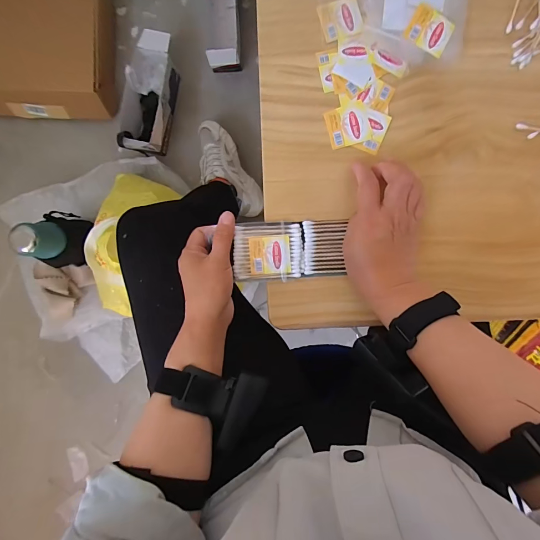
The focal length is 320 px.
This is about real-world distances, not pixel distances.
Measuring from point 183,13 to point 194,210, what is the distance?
0.656m

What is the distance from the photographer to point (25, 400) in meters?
0.929

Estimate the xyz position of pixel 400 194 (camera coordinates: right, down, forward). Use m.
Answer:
(0.124, -0.072, 0.304)

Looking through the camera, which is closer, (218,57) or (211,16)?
(218,57)

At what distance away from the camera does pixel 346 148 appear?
1.140 feet

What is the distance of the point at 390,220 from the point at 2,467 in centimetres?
128.3

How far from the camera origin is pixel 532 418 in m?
0.196

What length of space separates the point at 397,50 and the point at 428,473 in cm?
38.0

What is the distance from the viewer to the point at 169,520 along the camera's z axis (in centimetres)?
23.2

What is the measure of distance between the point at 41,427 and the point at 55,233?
63.3 centimetres

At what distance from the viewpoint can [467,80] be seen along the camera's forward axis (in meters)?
0.343

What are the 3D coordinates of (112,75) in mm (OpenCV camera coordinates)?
(-416, -512, 842)

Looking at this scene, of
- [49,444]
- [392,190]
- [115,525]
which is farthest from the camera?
[49,444]

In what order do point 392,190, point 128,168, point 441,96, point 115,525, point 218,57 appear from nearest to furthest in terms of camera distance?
point 115,525 → point 392,190 → point 441,96 → point 218,57 → point 128,168

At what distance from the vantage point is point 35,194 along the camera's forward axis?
87.3 centimetres

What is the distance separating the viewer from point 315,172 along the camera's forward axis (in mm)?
351

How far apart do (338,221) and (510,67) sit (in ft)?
0.820

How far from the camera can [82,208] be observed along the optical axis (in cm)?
85.4

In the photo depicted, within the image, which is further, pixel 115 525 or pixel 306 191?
pixel 306 191

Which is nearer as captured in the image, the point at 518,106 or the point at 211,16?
the point at 518,106

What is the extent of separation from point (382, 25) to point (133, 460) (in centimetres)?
46.8

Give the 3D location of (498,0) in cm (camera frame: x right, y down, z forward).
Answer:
(24.6, -29.0, 34.5)

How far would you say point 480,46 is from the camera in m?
0.344
